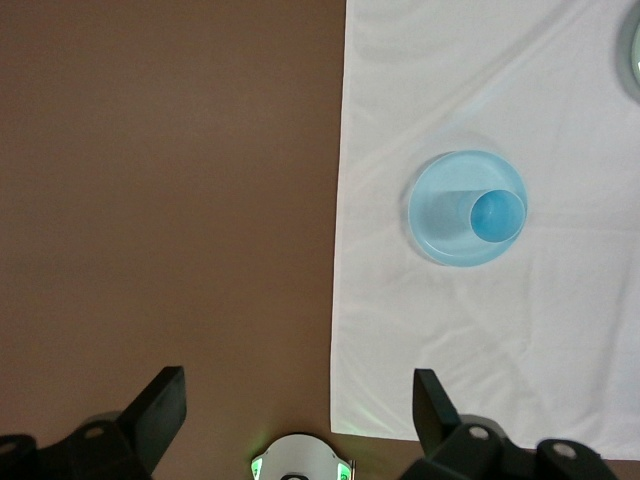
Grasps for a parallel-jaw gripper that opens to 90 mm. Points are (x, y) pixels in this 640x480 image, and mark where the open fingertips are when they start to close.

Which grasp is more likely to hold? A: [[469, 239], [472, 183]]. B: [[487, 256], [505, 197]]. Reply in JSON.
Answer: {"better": "A", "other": "finger_hits_object"}

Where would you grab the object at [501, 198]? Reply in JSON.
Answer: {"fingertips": [[467, 239], [525, 214]]}

